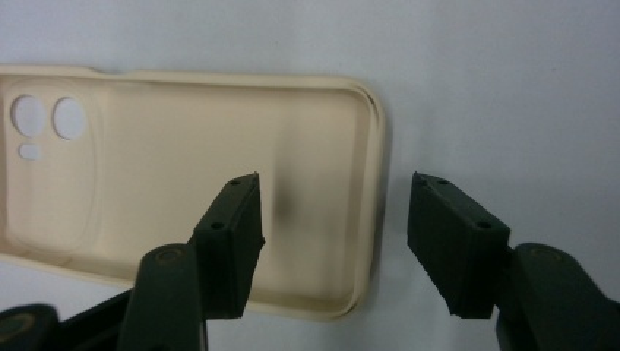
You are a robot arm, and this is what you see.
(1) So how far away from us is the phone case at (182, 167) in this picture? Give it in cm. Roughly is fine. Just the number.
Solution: 13
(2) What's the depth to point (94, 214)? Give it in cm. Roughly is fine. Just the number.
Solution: 14
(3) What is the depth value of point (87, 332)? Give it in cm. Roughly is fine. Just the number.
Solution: 6
